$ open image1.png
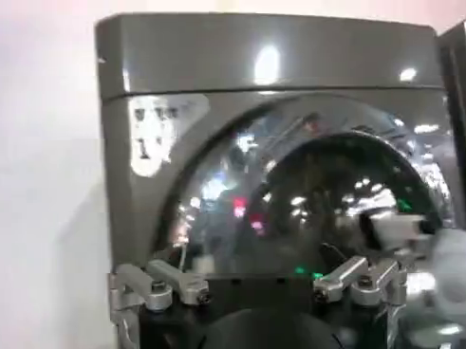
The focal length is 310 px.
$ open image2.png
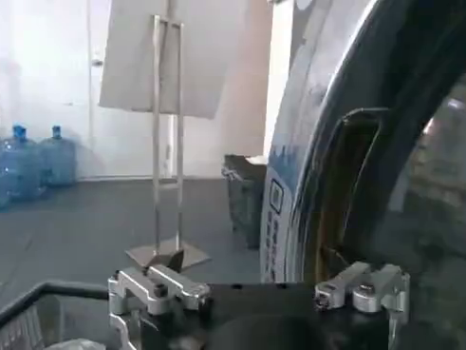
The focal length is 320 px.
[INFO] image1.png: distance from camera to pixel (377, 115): 53.9 cm
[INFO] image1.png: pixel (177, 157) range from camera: 48.4 cm
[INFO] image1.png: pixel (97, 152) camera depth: 121.0 cm
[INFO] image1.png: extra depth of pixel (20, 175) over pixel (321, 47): 59.6 cm
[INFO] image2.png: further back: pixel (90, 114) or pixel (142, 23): pixel (90, 114)
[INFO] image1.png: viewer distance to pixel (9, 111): 116.9 cm
